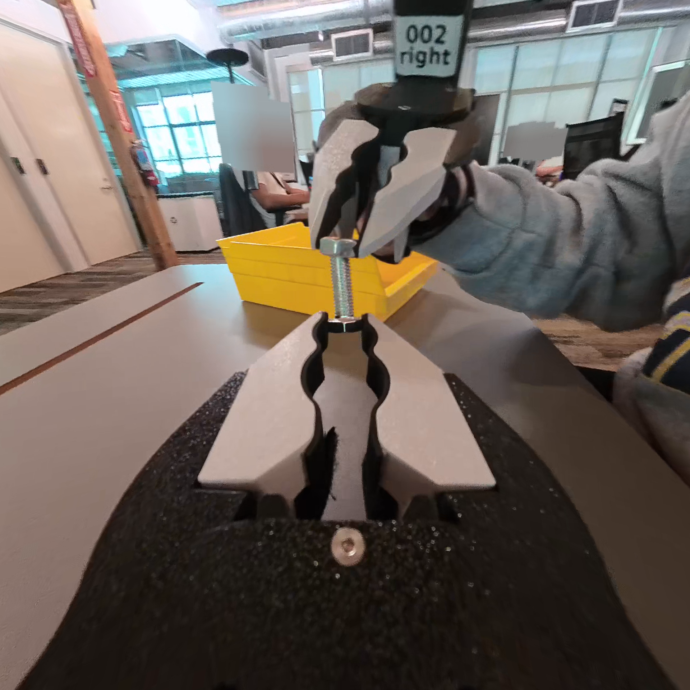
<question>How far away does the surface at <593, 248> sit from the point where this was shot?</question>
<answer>About 0.250 m from the camera.</answer>
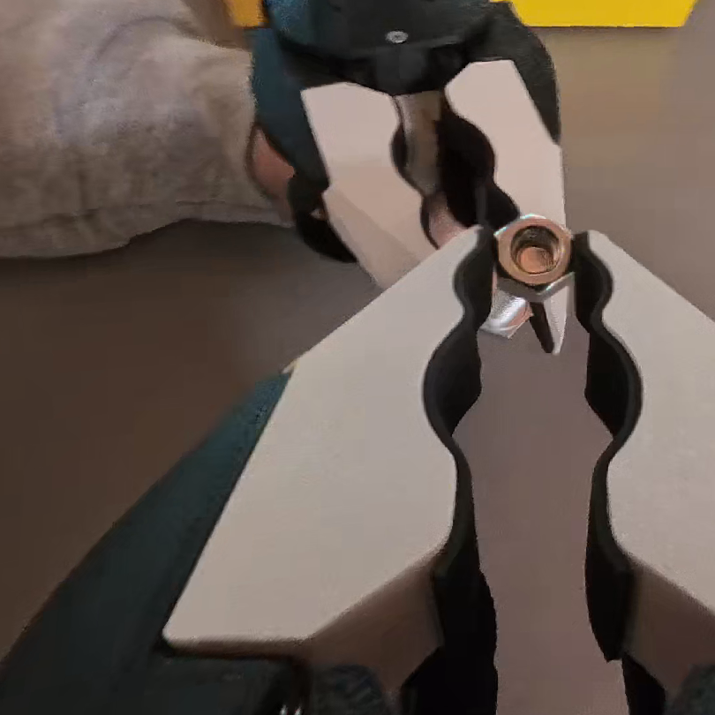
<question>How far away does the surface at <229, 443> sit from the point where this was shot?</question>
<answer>About 0.093 m from the camera.</answer>
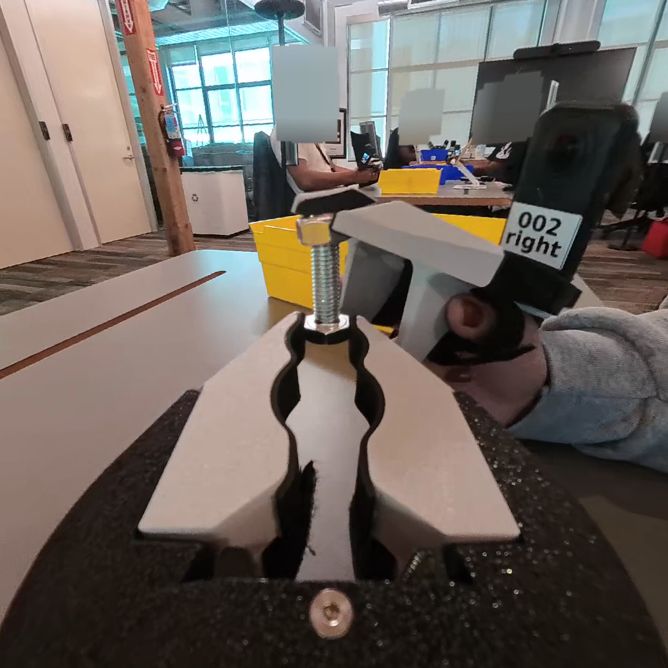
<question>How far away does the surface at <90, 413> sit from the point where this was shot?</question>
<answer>About 0.292 m from the camera.</answer>
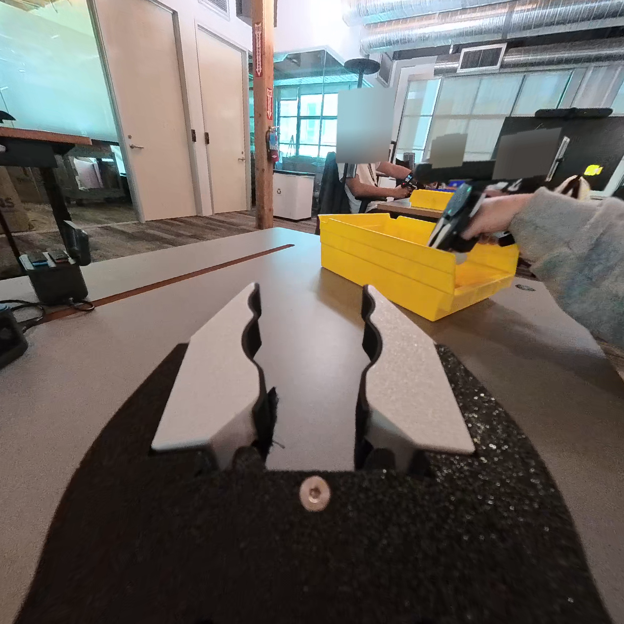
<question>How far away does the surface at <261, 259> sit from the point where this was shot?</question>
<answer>About 0.562 m from the camera.</answer>
